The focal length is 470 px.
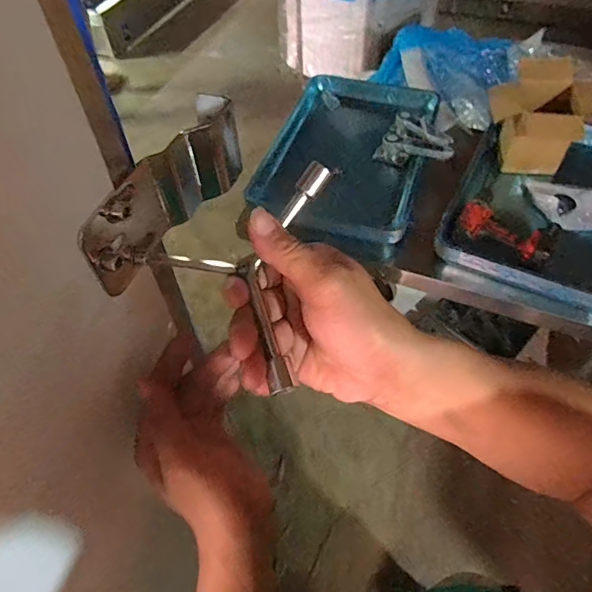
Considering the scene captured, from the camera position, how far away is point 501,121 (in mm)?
1152

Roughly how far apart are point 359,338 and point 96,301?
0.510 ft

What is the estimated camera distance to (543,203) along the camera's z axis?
108.8 centimetres

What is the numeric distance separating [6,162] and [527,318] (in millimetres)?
1046

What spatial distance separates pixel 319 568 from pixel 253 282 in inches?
47.91

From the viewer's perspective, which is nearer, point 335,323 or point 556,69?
point 335,323

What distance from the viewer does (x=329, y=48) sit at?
236.3 centimetres

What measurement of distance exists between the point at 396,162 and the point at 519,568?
1148mm

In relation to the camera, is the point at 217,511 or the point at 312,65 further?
the point at 312,65

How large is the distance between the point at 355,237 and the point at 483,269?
28.9 centimetres

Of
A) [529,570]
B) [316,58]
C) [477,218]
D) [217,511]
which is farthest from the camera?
[316,58]

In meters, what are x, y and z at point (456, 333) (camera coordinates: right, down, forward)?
(0.540, 0.128, 1.585)

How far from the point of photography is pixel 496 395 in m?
0.299

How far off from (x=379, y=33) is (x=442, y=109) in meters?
1.164

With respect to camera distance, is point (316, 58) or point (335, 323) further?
point (316, 58)

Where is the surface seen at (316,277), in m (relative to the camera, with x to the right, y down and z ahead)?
(0.011, -0.010, 0.255)

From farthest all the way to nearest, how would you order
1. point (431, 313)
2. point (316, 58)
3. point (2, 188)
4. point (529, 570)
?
point (316, 58) > point (431, 313) > point (529, 570) > point (2, 188)

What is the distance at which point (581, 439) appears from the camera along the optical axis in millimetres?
332

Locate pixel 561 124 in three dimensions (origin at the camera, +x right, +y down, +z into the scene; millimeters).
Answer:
(583, -378, 1034)

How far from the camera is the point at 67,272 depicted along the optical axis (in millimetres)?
264

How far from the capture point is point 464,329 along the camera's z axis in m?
1.582

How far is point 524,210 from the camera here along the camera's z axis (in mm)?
1130

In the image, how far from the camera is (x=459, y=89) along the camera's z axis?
167.0cm
